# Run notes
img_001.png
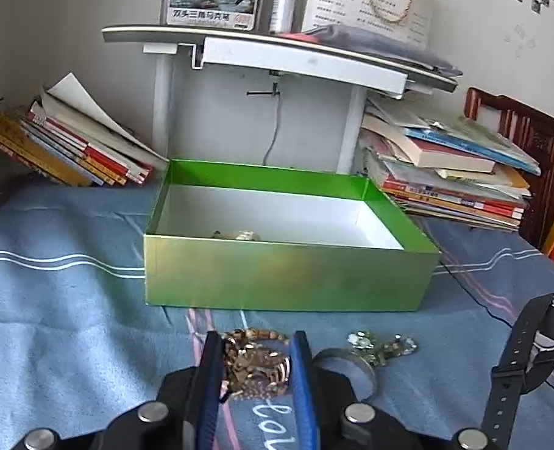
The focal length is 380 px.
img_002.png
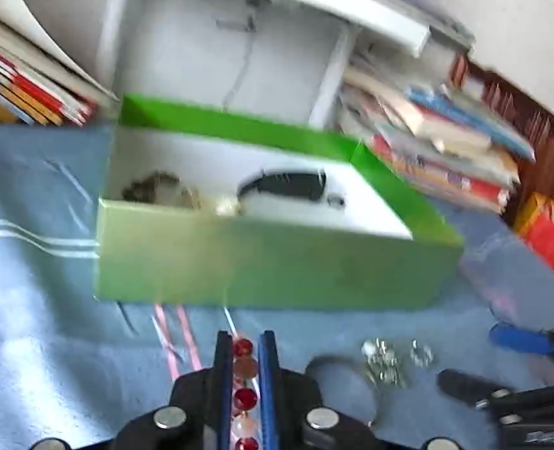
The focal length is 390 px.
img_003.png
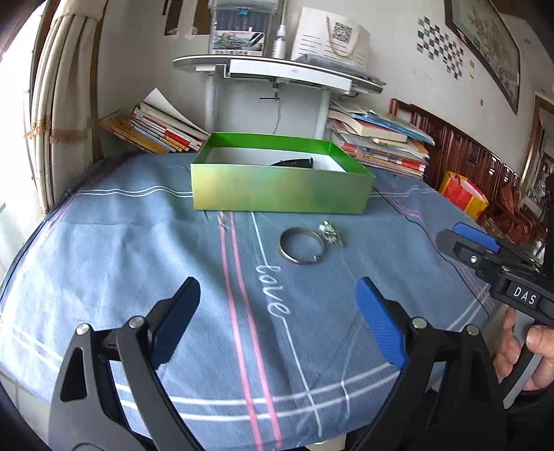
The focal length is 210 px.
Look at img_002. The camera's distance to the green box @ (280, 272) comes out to 250 millimeters.
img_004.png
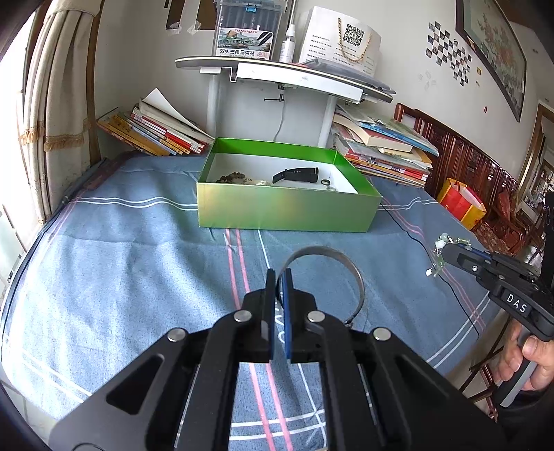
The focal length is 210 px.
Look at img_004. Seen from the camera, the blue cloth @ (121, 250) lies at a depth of 228 millimeters.
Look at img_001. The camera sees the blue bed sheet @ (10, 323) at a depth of 253 millimeters.
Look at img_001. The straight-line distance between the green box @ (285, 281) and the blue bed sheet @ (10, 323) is 248 millimeters.
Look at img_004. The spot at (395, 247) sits 325 millimeters from the camera.
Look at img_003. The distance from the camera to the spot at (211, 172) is 268 millimeters.
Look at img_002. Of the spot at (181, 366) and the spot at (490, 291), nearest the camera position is the spot at (181, 366).
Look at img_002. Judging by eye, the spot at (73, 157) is 355 millimeters from the camera.
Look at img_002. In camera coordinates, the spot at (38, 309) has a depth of 192 millimeters.
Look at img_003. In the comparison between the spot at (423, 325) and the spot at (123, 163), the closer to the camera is the spot at (423, 325).
